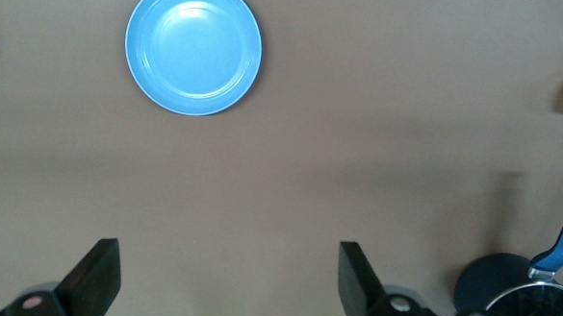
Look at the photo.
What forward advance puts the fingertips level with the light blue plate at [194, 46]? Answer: 409 mm more.
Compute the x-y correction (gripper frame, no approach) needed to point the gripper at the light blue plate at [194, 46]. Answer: Just 79 mm to the left and 115 mm up.
